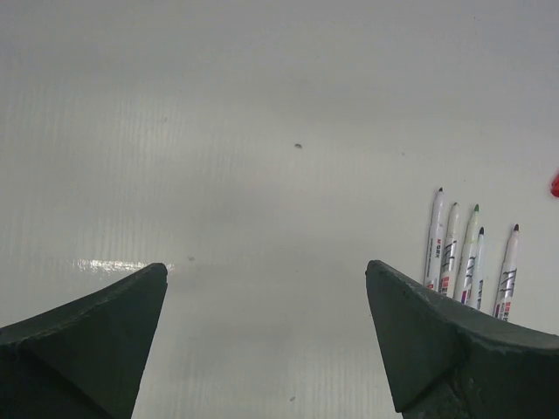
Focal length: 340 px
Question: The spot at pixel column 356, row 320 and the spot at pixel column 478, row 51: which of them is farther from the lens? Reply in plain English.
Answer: Of the spot at pixel column 356, row 320 and the spot at pixel column 478, row 51, the one with the larger depth is the spot at pixel column 478, row 51.

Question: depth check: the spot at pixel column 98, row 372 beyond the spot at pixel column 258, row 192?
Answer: No

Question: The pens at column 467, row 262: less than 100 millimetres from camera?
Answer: No

